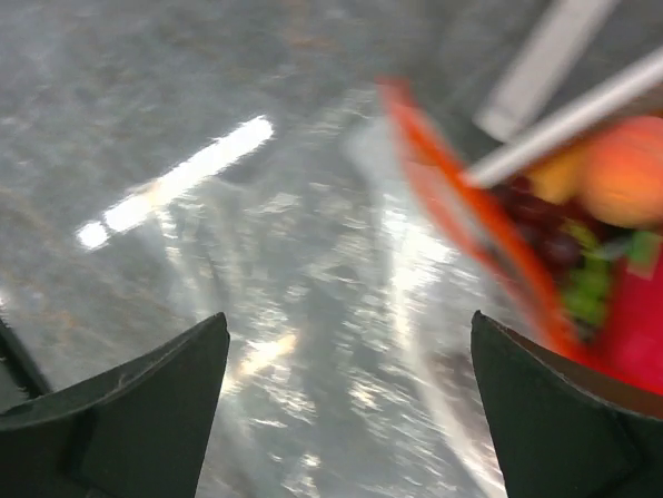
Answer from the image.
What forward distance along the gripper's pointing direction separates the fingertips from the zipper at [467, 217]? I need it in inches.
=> 3.8 inches
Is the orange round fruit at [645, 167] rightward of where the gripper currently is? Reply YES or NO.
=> YES
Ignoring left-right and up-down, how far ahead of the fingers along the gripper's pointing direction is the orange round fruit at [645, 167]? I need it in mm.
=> 113 millimeters
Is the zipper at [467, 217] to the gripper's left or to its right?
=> Right
